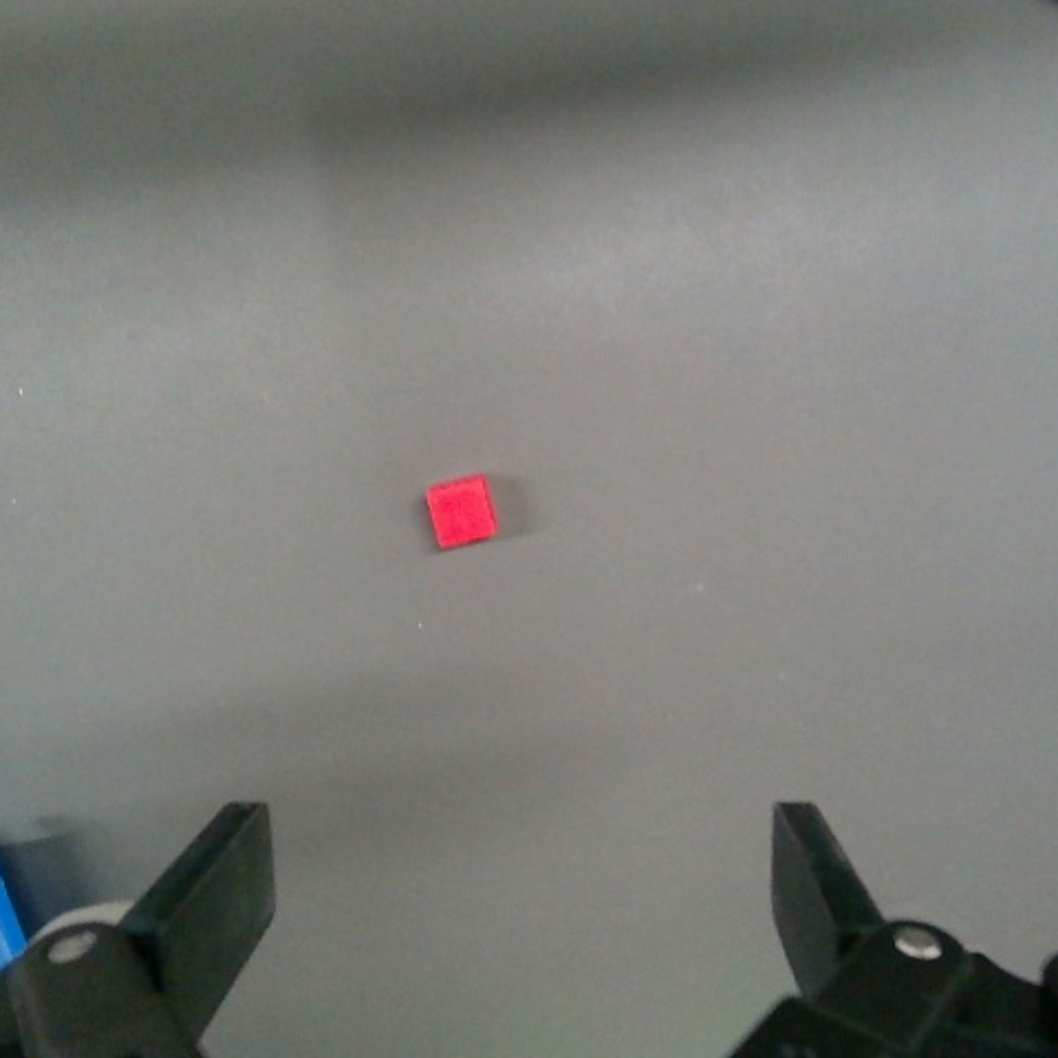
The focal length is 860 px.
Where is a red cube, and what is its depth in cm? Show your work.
Pixel: (459, 505)
Endpoints: (455, 482), (470, 544)
Size in pixels = sqrt((470 - 455)**2 + (544 - 482)**2) = 64 px
Actual size ~ 4.1 cm
Distance from the camera = focal length * actual size / size in pixels = 860 * 4.1 / 64 = 55.1 cm
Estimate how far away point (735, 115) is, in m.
0.54
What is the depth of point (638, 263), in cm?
54.8
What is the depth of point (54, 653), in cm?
56.6
